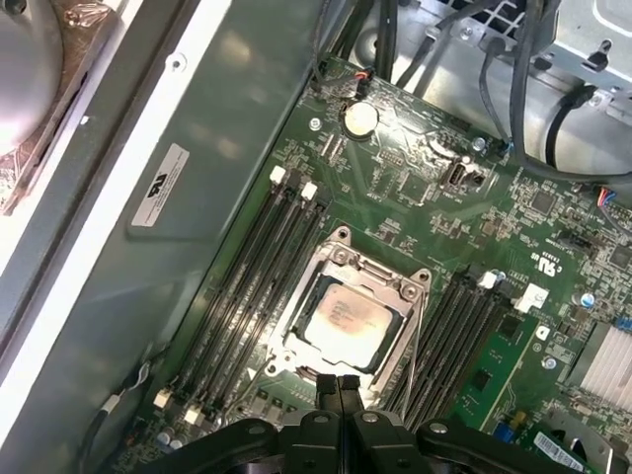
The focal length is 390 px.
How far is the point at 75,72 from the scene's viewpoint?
0.851 feet

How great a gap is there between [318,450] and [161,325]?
0.516ft

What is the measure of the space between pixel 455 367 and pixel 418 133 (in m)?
0.144

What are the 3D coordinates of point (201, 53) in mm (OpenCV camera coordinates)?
(-27, -45, 93)

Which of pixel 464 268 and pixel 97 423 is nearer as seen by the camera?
pixel 97 423

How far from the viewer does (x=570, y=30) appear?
15.7cm

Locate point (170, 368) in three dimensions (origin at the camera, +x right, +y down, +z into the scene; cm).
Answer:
(-8.8, 7.9, 24.0)

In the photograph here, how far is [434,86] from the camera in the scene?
0.254 metres

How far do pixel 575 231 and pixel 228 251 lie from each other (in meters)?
0.213

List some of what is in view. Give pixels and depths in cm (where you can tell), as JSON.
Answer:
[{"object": "thin wire locking lever", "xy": [416, 349]}, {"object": "cpu cover", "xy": [380, 275], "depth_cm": 23.4}]

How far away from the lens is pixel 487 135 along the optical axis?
0.239 metres

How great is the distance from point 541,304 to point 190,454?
0.225m

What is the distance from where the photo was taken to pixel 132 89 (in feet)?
0.302

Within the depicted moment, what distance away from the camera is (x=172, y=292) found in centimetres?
20.8

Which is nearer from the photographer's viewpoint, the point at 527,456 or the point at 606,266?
the point at 527,456

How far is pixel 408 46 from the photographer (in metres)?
0.256

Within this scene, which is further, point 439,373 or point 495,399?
point 439,373

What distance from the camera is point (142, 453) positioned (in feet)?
0.795
